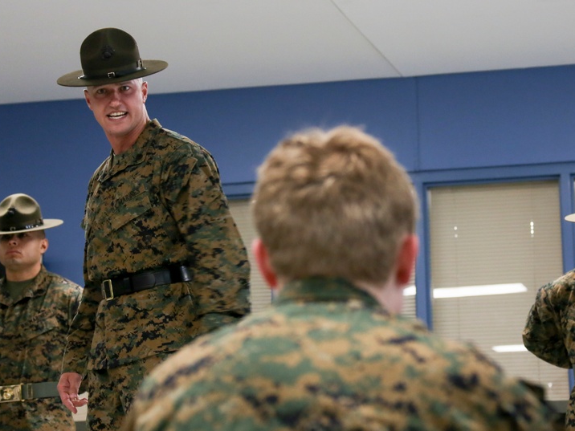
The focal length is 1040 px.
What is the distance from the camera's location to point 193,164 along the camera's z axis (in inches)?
112

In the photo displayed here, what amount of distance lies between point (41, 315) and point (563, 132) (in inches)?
151

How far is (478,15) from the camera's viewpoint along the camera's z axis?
610 cm

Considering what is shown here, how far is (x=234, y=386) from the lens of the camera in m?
1.12

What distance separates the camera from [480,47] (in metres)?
6.74

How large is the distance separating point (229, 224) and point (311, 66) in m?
4.54

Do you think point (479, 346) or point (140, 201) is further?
point (479, 346)

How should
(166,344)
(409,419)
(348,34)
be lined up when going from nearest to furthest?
(409,419) → (166,344) → (348,34)

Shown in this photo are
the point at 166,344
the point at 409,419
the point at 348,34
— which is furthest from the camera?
the point at 348,34

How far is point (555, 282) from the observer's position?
5.25 metres

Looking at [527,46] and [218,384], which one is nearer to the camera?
[218,384]

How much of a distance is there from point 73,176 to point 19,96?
73cm

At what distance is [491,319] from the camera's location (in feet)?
23.5

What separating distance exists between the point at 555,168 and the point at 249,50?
2.23 meters

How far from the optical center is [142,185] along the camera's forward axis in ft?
9.56

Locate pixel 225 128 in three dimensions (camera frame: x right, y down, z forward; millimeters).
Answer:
(-455, -640, 7654)

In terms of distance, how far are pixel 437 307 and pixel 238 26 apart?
8.08ft

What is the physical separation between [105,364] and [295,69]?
463cm

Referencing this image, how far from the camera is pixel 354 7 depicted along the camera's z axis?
5.95 metres

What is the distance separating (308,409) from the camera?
110 centimetres

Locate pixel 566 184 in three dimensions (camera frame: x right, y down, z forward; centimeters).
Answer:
(190, -21, 704)

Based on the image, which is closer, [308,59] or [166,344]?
[166,344]

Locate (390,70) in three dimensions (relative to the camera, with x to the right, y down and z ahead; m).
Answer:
(0.72, -1.01, 7.26)
